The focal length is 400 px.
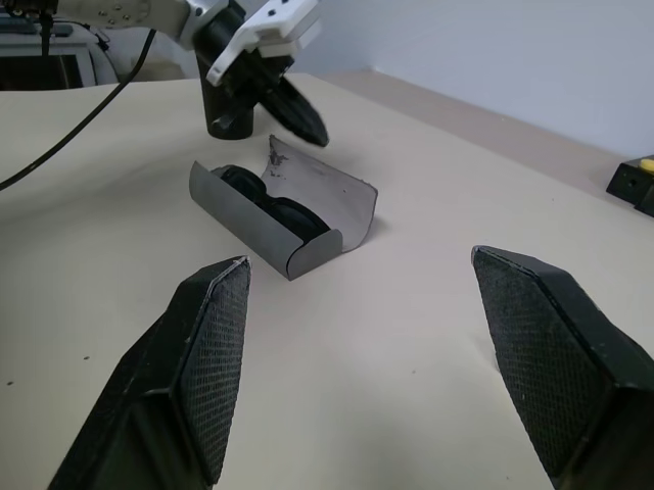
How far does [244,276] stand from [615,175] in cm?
53.9

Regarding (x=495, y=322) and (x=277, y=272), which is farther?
(x=277, y=272)

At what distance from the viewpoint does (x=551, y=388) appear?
68 mm

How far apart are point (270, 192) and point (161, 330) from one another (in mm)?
343

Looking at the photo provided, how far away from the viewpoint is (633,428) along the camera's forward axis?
0.184 ft

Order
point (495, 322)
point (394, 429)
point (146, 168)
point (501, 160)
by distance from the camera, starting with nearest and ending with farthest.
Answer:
1. point (495, 322)
2. point (394, 429)
3. point (146, 168)
4. point (501, 160)

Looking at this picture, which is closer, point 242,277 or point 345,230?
point 242,277

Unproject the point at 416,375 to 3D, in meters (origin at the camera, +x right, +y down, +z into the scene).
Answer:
(0.054, 0.076, 0.232)

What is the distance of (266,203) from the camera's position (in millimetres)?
336

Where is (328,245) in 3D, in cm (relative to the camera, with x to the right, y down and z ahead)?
(0.4, 0.2, 31.8)

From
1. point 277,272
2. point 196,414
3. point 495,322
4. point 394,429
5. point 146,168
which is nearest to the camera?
point 196,414

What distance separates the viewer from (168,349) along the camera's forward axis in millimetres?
62

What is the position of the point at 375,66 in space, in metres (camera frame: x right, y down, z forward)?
(0.120, -0.406, 0.925)

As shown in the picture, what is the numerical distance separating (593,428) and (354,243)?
28.2 centimetres

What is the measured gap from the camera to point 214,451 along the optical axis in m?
0.07

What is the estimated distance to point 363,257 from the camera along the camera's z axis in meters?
0.33

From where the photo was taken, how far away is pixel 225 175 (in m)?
0.36

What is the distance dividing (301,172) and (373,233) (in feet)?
0.32

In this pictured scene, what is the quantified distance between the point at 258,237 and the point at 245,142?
0.24 metres

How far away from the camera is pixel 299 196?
0.39m

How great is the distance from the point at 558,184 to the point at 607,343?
50.2cm

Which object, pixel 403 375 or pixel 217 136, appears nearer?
pixel 403 375

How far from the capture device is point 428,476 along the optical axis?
174 mm
